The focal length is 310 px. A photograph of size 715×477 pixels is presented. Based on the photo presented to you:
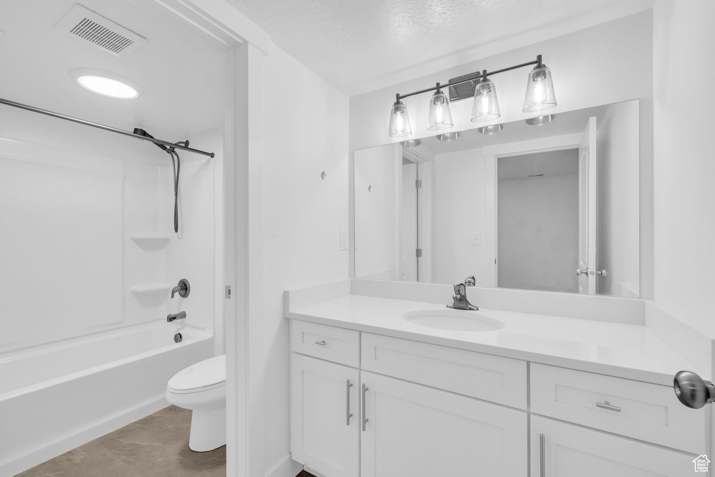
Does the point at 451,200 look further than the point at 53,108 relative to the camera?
No

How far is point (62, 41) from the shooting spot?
1.43 m

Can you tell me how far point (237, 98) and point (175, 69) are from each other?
0.62 metres

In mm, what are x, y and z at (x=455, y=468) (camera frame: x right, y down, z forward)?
(365, 858, 1159)

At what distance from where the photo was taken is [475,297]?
1.69m

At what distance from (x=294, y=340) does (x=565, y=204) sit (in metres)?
1.51

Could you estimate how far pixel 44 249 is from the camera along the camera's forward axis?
228 centimetres

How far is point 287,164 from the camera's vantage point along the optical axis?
1633 mm

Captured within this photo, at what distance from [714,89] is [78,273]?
361cm

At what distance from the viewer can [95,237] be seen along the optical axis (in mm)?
2549

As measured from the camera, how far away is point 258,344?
1442 millimetres

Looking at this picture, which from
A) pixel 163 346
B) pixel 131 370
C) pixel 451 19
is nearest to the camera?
pixel 451 19

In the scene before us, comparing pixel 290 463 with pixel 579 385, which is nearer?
pixel 579 385

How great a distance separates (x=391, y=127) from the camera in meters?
1.86

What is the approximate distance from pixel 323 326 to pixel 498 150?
51.6 inches

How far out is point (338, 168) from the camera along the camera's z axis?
2.03 meters

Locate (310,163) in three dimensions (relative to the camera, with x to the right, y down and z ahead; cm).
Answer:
(-27, -44, 179)

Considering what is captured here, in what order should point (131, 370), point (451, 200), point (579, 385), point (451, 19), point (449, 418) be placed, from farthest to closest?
point (131, 370), point (451, 200), point (451, 19), point (449, 418), point (579, 385)

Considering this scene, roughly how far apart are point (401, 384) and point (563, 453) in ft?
1.86

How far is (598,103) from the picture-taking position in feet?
4.68

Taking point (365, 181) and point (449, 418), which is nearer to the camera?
point (449, 418)

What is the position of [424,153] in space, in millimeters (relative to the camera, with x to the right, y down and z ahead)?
(406, -520, 1893)

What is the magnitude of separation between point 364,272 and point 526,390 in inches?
46.8
